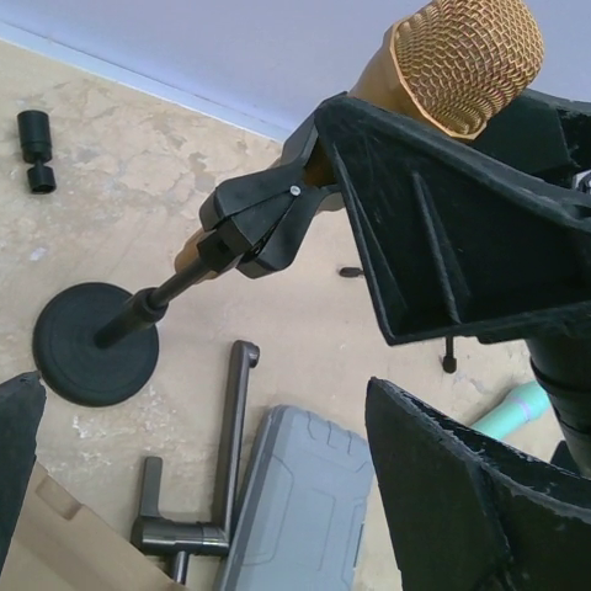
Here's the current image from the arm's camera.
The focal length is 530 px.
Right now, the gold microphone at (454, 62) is 129 millimeters from the gripper tips.
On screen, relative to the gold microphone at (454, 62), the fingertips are lower.
